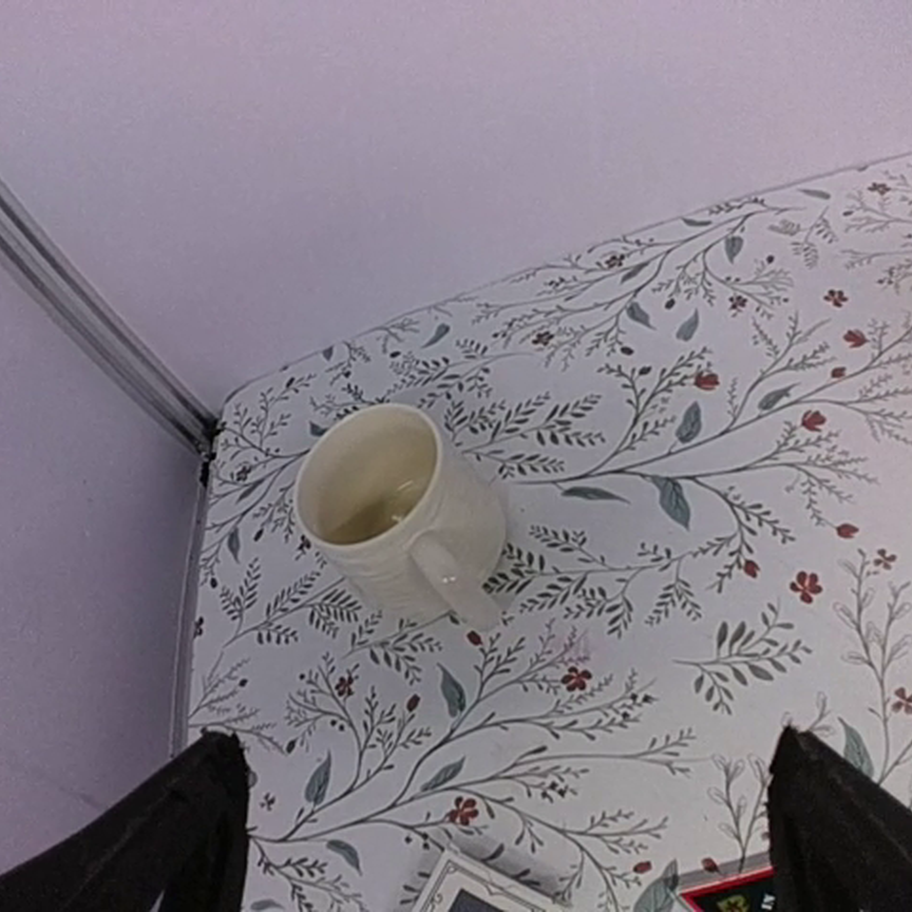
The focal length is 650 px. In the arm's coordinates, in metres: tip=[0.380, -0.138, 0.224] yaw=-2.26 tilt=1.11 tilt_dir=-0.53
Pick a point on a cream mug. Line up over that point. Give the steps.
Cream mug: pixel (394, 536)
Going straight down, the gripper lands at: (649, 831)
Gap right in the image ~ -0.099 m
Gap up in the image ~ 0.133 m
Image right, in the arm's axes = (cos(yaw), sin(yaw)) = (cos(-2.26), sin(-2.26)) = (-0.636, -0.772)
Image up, in the arm's axes = (-sin(yaw), cos(yaw)) = (0.772, -0.636)
Move = gap right * image right + gap up * image up = -0.099 * (-0.636, -0.772) + 0.133 * (0.772, -0.636) = (0.166, -0.008) m
Target = tip + move = (0.380, -0.138) + (0.166, -0.008) = (0.546, -0.146) m
Distance to move = sqrt(0.166**2 + (-0.008)**2) = 0.166 m
Already lined up (within 0.02 m)? 0.166 >= 0.02, so no
